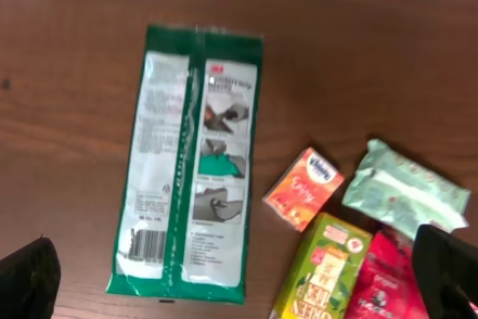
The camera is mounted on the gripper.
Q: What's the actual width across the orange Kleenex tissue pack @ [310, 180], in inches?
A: roughly 2.0 in
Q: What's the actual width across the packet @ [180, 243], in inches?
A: roughly 5.2 in
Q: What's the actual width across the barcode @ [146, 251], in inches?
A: roughly 1.3 in
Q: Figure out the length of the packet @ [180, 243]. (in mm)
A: roughly 298 mm
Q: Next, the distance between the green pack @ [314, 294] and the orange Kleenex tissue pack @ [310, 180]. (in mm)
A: roughly 112 mm
